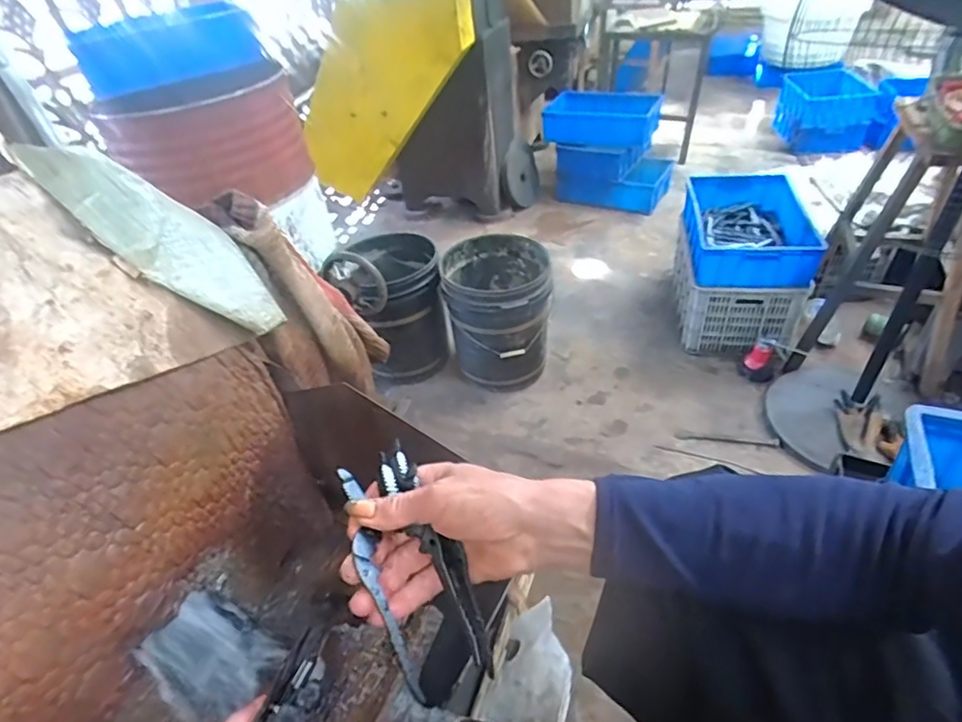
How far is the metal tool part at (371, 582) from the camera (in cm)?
36.5
